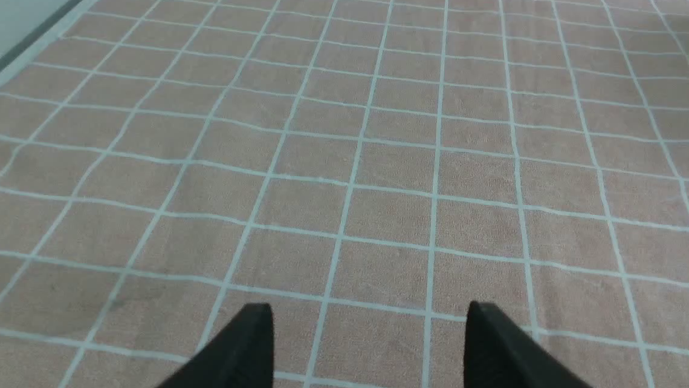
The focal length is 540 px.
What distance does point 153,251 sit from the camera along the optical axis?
26.6cm

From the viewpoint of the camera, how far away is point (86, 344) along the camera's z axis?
0.228 meters

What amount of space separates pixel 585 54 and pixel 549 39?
3.3cm

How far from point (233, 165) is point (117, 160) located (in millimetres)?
65

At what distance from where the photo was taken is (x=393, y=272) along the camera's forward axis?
263 mm

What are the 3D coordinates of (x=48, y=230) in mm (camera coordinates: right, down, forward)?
(-146, 18, 272)

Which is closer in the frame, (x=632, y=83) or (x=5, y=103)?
(x=5, y=103)

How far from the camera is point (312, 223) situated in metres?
0.284

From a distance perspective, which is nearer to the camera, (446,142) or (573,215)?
(573,215)

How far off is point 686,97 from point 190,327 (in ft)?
1.226

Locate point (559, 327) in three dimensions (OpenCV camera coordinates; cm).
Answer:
(9.7, 6.0, 24.6)

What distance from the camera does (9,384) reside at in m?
0.214

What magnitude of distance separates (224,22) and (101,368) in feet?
1.001

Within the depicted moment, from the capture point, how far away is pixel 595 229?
29.2 centimetres

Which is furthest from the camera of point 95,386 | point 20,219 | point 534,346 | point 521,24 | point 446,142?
point 521,24

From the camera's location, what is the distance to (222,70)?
0.390 m

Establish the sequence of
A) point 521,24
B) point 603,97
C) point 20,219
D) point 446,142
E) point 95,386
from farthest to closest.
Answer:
point 521,24
point 603,97
point 446,142
point 20,219
point 95,386

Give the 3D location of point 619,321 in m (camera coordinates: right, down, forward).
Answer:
(0.126, 0.058, 0.250)

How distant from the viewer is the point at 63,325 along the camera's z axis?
0.234 metres

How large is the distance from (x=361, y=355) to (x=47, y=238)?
16.3 cm

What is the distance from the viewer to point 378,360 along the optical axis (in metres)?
0.229

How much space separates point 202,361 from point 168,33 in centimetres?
38.5

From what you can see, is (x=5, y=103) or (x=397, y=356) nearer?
(x=397, y=356)
